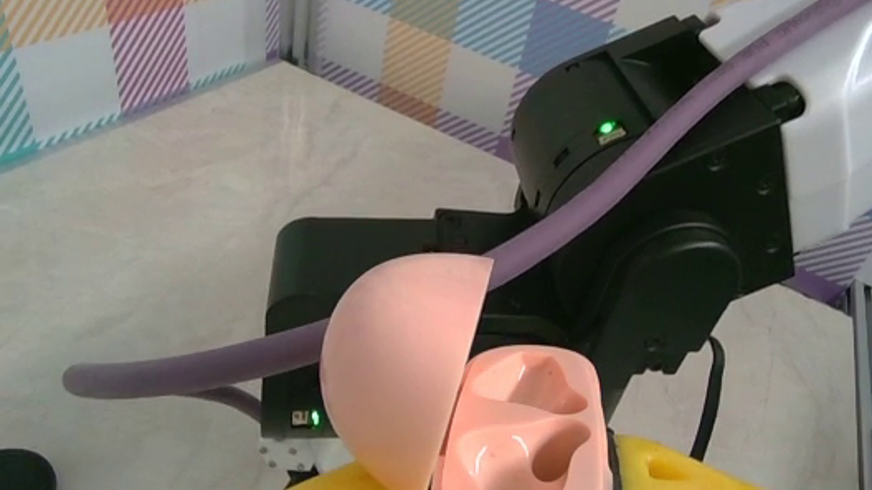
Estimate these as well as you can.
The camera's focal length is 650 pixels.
**A person stands across from the camera looking straight at it. To that person, is the black puck on the right or left side of the lid?**
right

**Sweeping your eyes right to left across the picture, which one do you see second, the black puck or the lid?**
the black puck

**Were the photo printed and hung upside down on a wall, which of the lid or the black puck would be seen nearer the floor?**
the lid

